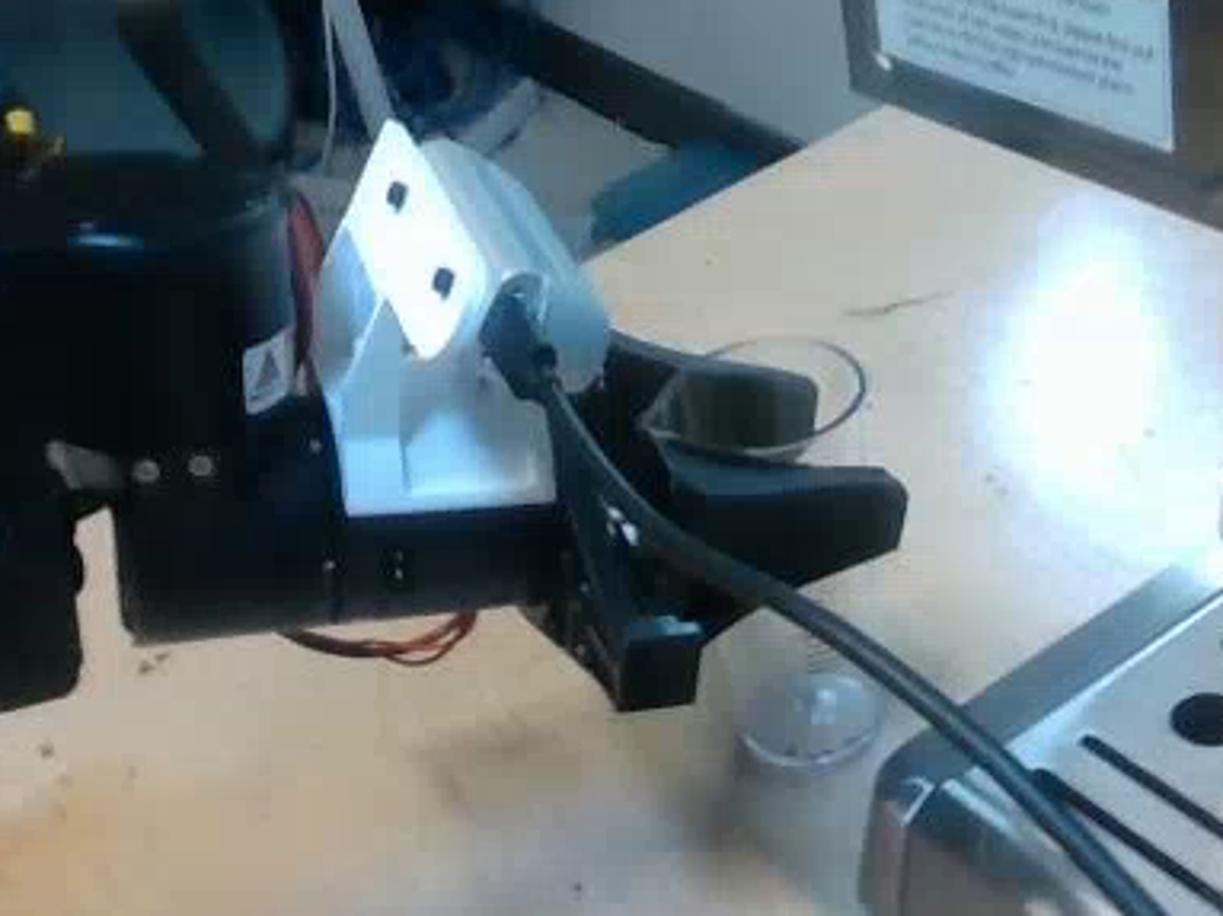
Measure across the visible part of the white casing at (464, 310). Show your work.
Real size ~ 7.9 cm
Edges: (391, 516), (511, 180)
Size in the image = sqrt((511 - 391)**2 + (516 - 180)**2) = 357 px
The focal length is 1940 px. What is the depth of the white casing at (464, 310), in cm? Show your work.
Depth = focal length * real size / size in the image = 1940 * 7.9 / 357 = 42.9 cm
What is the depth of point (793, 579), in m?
0.486
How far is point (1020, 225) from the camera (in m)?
0.751
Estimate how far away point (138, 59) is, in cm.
133.8
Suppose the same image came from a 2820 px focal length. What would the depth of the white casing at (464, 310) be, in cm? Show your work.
Depth = focal length * real size / size in the image = 2820 * 7.9 / 357 = 62.4 cm
